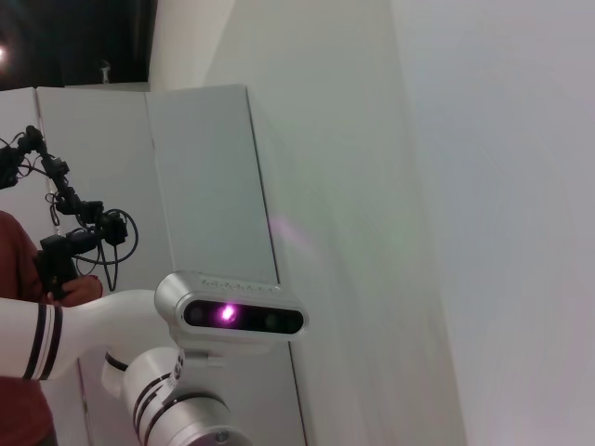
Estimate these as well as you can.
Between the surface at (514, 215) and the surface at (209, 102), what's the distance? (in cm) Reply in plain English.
~151 cm
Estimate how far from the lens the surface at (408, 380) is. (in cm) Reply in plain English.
Close to 132 cm.
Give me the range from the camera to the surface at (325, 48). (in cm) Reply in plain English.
The depth is 145 cm.
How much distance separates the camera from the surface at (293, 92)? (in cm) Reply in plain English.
The depth is 168 cm.
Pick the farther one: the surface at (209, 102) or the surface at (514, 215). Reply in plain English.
The surface at (209, 102) sits farther back.
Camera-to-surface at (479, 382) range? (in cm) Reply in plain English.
Estimated at 80 cm.
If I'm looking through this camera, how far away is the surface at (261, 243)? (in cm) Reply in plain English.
It's 207 cm away.
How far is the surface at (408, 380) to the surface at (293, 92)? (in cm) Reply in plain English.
About 89 cm apart.
